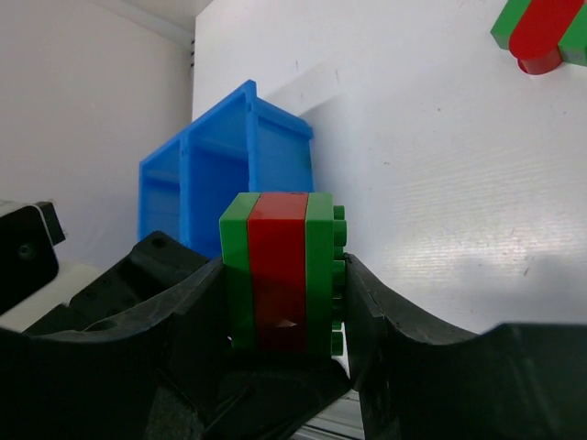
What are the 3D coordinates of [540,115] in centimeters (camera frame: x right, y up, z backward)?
(20.7, 8.9, -30.8)

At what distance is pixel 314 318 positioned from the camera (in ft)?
0.43

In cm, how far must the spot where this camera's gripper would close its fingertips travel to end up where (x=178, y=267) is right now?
6.9

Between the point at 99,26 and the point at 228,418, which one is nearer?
the point at 228,418

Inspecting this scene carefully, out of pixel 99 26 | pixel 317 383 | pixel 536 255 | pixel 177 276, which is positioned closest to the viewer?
pixel 317 383

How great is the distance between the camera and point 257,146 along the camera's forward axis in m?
0.41

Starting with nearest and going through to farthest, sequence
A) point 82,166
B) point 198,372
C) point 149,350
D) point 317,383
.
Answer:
point 149,350 < point 198,372 < point 317,383 < point 82,166

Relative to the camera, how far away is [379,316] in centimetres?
8.3

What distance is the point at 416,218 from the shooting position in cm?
37.6

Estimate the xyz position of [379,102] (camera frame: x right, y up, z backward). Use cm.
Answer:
(9.2, 13.7, -42.6)

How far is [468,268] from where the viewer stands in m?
0.34

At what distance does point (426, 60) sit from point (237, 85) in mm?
360

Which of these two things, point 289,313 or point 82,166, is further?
point 82,166

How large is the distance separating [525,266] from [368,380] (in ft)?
0.91

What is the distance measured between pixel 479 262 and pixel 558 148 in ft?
0.38

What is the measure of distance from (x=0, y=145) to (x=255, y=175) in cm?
45.4

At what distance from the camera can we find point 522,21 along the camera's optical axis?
0.30 metres

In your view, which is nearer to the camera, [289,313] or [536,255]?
[289,313]

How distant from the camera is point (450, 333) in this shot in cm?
7.1

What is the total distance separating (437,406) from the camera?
5.1cm

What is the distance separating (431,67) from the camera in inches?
15.12

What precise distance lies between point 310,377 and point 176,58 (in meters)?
0.85

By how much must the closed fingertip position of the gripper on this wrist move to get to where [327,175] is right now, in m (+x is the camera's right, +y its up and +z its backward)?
(0.040, 0.073, -0.318)

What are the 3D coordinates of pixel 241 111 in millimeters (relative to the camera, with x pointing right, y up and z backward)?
(-77, 137, -465)

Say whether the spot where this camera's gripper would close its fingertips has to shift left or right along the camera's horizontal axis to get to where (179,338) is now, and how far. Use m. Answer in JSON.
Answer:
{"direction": "left", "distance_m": 0.022}

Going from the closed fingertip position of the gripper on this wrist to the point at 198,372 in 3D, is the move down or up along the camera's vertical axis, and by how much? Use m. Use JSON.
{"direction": "down", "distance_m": 0.022}

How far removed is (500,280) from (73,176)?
2.161 ft
